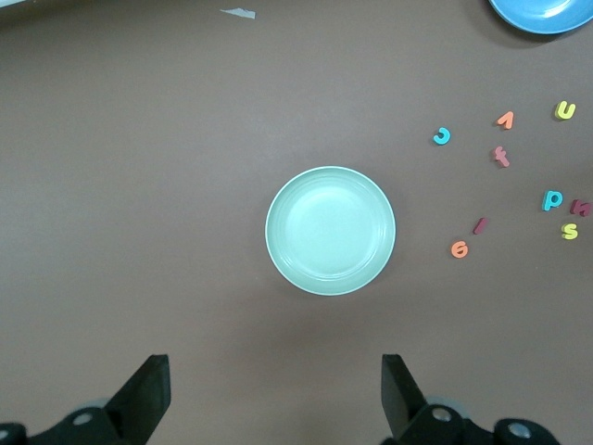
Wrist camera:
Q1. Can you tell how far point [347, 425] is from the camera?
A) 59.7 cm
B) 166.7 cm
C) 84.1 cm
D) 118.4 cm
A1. A) 59.7 cm

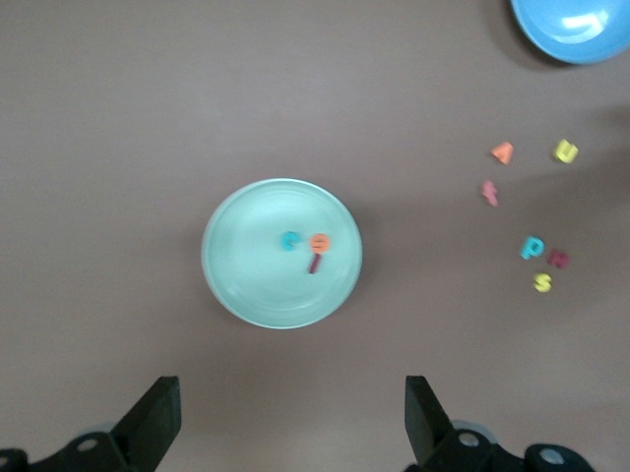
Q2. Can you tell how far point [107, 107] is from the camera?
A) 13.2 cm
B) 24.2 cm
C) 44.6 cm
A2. C) 44.6 cm

